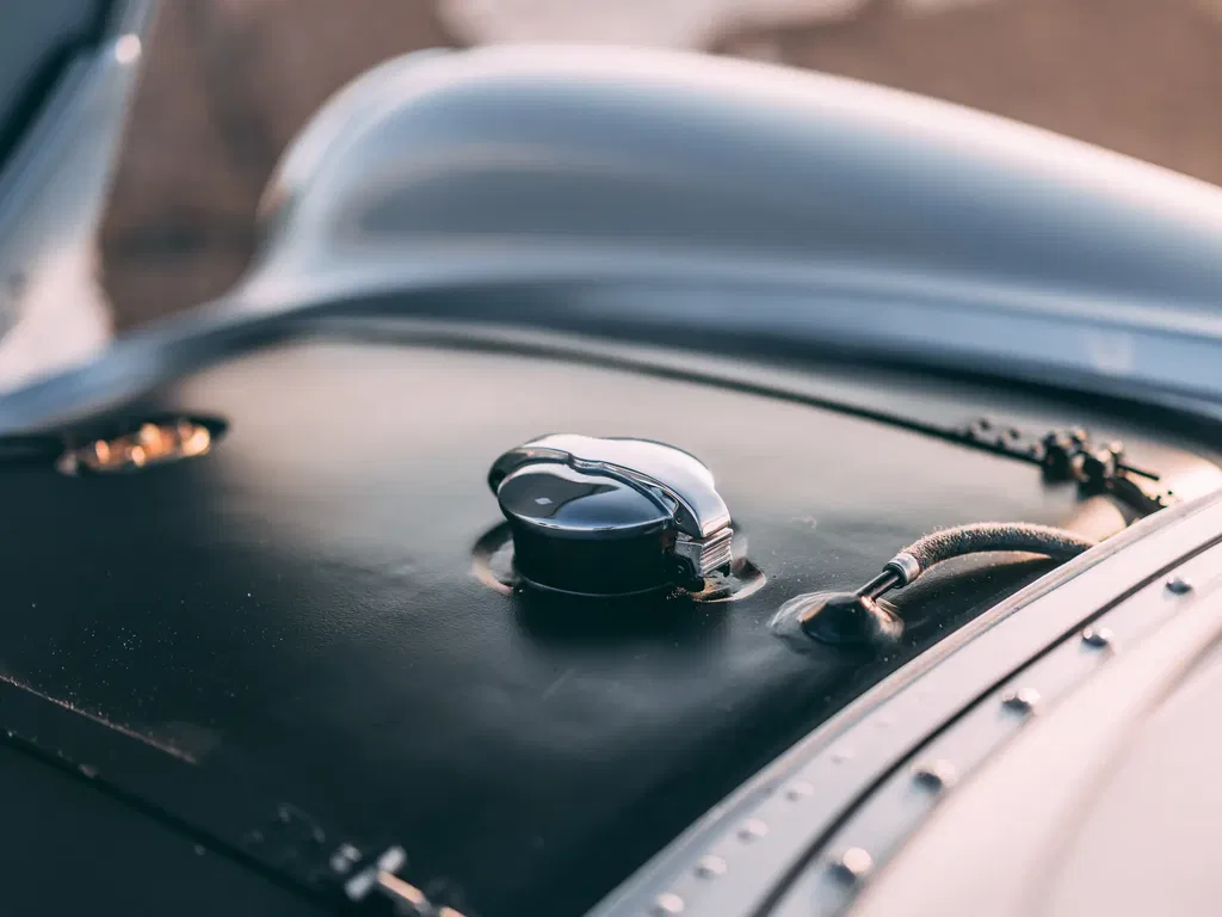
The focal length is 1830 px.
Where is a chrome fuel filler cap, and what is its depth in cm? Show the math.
Position in the image: (610, 514)
Edges: (493, 492), (732, 536)
Span in pixels = sqrt((732 - 493)**2 + (536 - 492)**2) = 243 px
True span ~ 9.5 cm
Distance = focal length * true span / span in pixels = 1830 * 9.5 / 243 = 71.5 cm
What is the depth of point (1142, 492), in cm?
78.6
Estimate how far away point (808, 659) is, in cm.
67.1
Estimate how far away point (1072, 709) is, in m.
0.605
